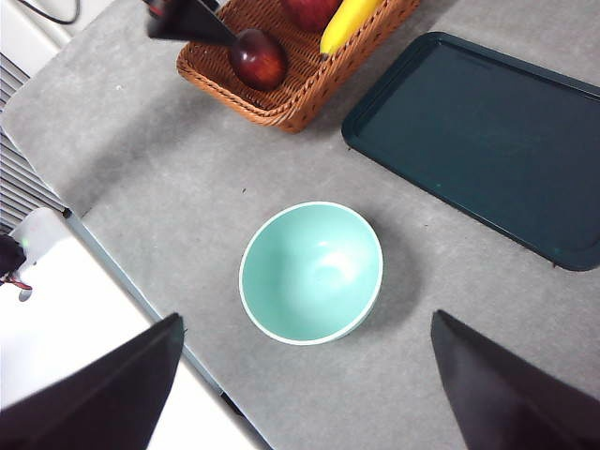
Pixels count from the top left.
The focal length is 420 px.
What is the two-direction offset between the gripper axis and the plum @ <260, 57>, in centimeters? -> 5.2 left, 7.4 up
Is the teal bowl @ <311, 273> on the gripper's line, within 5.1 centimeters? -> no
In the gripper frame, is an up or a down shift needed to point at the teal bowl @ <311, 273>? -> down
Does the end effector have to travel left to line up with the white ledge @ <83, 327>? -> yes
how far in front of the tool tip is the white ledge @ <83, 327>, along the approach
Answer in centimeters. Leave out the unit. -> 28.0
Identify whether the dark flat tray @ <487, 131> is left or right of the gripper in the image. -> right
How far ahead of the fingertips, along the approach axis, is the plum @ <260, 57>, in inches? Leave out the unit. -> 15.5
